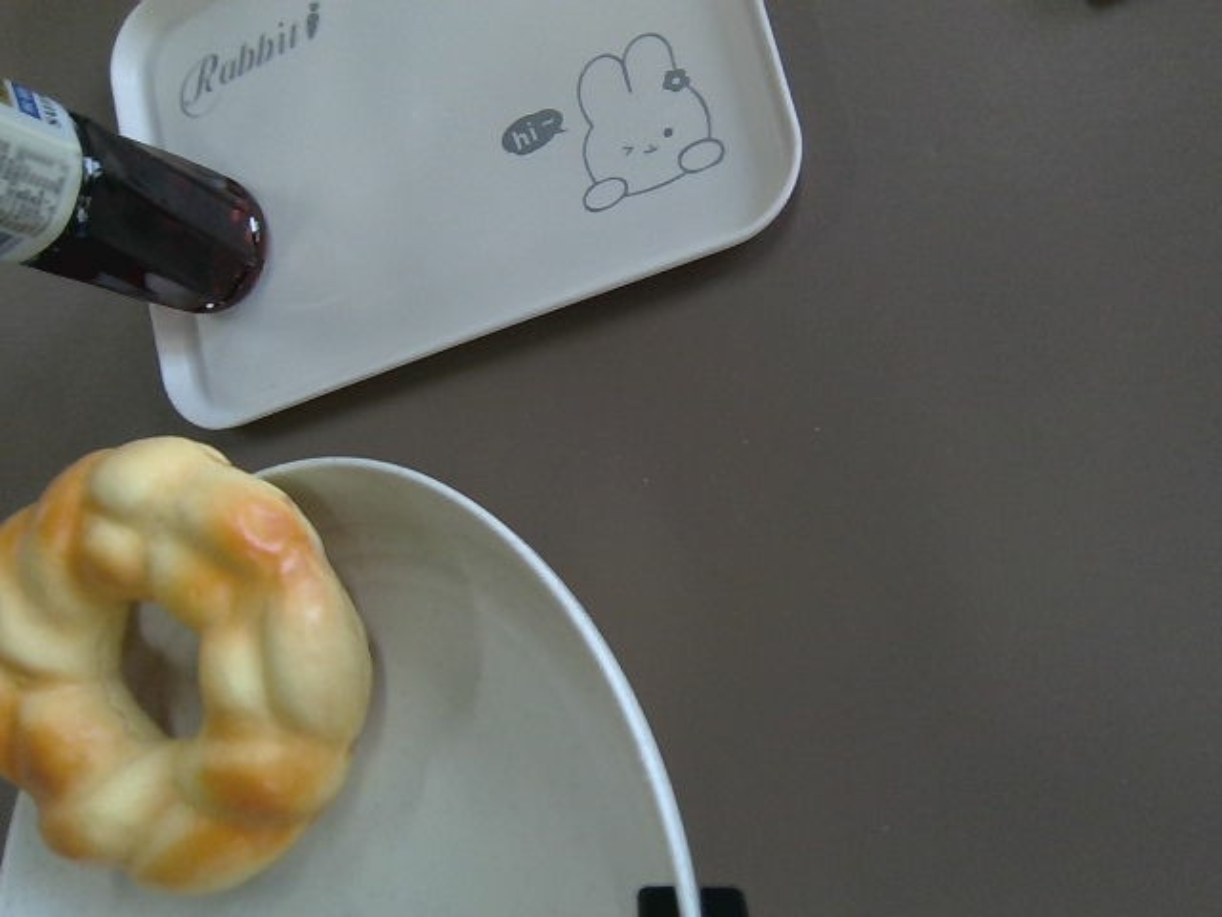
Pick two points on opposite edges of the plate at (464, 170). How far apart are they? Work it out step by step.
Real span ≈ 21.6 cm
Edge pixels: (259, 201), (792, 111)
Span in the image = √((792 − 259)² + (201 − 111)²) = 541 px
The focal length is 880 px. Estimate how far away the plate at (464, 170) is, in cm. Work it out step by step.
Distance = focal length × real span ÷ span in the image = 880 × 21.6 ÷ 541 = 35.1 cm
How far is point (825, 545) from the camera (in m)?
0.30
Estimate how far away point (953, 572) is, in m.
0.29
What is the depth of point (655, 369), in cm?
31.5
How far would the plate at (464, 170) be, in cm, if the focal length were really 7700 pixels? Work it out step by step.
Distance = focal length × real span ÷ span in the image = 7700 × 21.6 ÷ 541 = 307.4 cm
